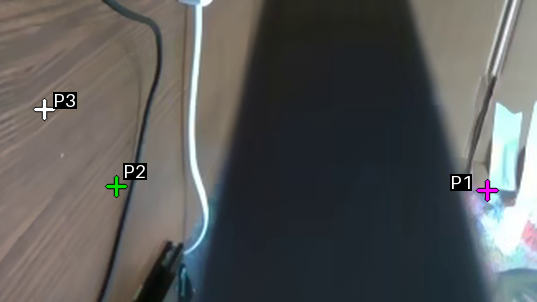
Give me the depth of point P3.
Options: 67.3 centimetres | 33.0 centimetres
33.0 centimetres
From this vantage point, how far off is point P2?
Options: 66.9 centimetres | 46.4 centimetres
46.4 centimetres
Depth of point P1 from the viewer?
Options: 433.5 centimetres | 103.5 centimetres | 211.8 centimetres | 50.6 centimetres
103.5 centimetres
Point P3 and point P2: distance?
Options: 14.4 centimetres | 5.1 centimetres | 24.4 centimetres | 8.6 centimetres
14.4 centimetres
